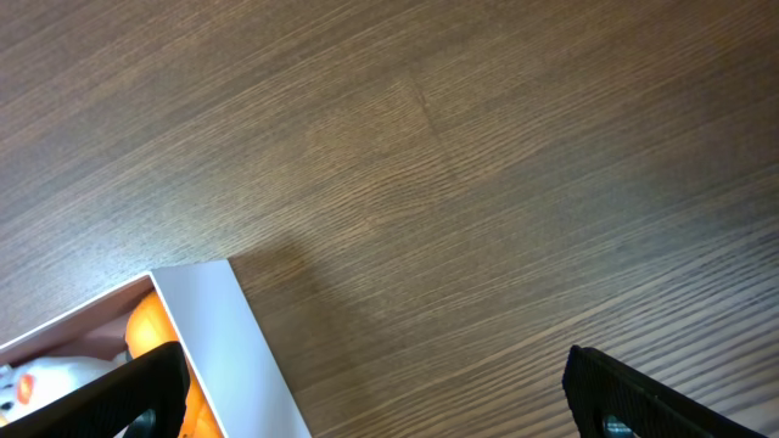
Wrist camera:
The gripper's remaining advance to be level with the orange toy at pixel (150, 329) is 128 millimetres.
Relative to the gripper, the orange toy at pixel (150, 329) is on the left.
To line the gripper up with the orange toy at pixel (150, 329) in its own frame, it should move 153 millimetres left and 100 millimetres down.
